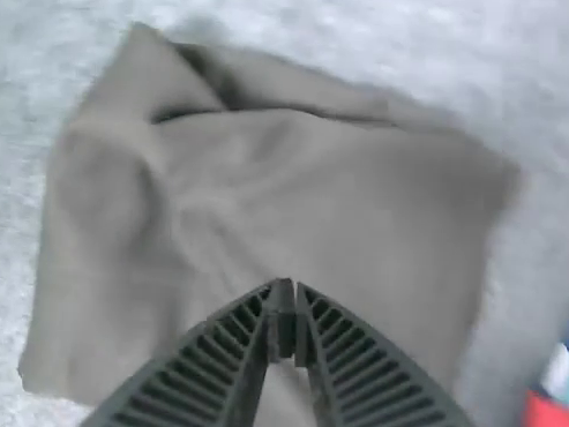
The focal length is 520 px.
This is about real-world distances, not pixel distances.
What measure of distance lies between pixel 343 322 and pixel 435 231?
0.132 metres

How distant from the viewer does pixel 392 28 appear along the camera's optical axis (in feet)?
0.732

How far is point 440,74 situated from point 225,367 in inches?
6.79

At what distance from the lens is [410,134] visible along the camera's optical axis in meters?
0.228

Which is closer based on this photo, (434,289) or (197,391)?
(197,391)

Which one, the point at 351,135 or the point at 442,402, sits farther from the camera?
the point at 351,135

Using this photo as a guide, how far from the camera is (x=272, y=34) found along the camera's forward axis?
0.224 metres

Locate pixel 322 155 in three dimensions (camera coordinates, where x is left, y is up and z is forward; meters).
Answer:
(-0.017, 0.026, 0.230)

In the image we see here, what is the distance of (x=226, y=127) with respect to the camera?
0.750 feet

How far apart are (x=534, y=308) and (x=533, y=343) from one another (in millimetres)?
17

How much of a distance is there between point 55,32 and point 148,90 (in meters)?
0.043

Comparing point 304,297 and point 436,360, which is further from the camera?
point 436,360

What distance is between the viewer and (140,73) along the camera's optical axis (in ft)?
0.742

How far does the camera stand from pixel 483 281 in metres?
0.236

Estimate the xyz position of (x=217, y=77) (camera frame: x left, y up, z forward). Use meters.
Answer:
(0.029, 0.058, 0.226)

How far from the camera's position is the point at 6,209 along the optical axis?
23.3cm

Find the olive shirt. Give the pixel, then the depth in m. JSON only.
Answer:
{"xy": [272, 187], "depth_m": 0.232}

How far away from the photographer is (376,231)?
23.4cm
